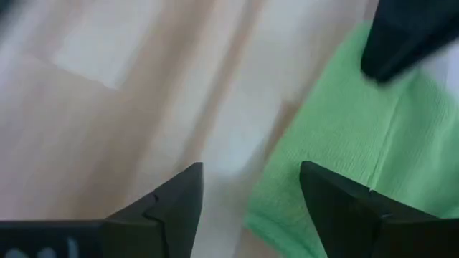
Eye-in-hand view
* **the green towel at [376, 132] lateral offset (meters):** 0.089 right
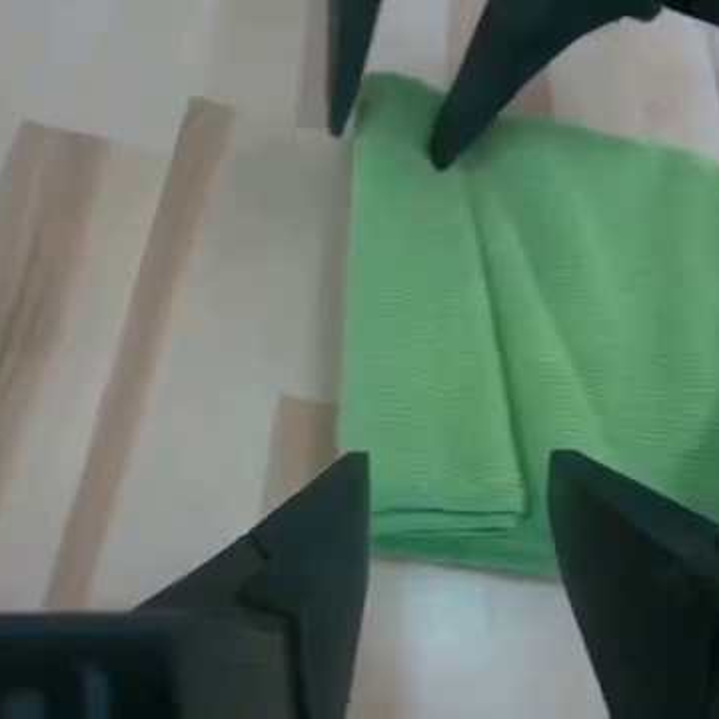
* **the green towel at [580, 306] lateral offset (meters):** 0.048 right
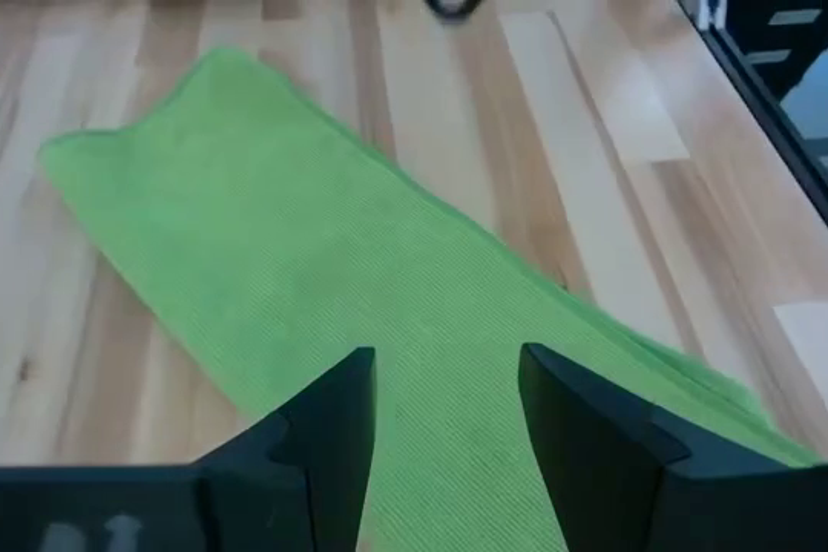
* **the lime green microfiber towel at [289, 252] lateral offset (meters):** 0.070 left
